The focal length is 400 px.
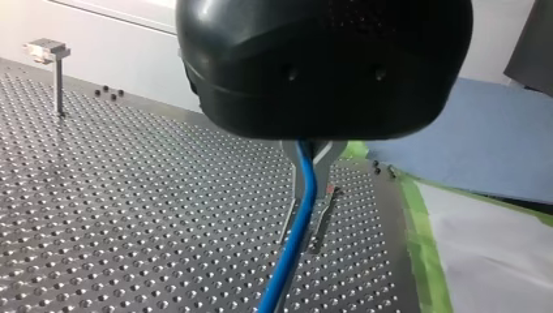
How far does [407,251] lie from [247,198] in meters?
0.225

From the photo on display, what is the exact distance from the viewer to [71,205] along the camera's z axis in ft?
1.465

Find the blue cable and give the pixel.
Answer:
(287, 268)

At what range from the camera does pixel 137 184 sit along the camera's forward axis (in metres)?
0.509

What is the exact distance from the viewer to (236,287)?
39.7 cm

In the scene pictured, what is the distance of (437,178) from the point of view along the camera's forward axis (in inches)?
31.11

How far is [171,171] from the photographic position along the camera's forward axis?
55.6cm

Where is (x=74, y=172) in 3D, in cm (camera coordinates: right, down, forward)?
(-25.8, 0.5, 49.9)

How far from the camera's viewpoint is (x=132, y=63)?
1.200m

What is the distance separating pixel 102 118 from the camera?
2.117 ft

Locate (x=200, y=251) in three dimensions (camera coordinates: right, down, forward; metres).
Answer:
(-0.087, 0.089, 0.429)

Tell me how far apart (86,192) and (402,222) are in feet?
1.413

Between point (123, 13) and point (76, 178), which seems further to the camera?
point (123, 13)

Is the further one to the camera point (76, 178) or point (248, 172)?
point (248, 172)

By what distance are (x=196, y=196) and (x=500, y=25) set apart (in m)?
1.108

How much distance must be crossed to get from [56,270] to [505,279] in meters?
0.545

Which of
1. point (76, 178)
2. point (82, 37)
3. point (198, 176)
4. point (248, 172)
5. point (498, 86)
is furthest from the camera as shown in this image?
point (82, 37)

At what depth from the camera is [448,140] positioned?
89.2 centimetres
